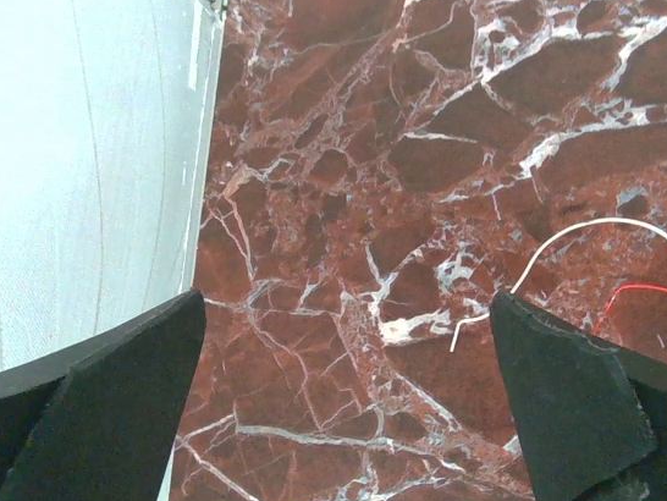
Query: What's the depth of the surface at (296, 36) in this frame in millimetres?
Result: I'd say 461mm.
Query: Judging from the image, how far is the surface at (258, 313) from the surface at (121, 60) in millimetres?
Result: It comes to 284mm.
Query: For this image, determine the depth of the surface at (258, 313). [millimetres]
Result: About 388mm from the camera.
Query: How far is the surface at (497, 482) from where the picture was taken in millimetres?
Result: 277mm, roughly.
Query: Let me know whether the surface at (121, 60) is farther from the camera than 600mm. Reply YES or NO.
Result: NO
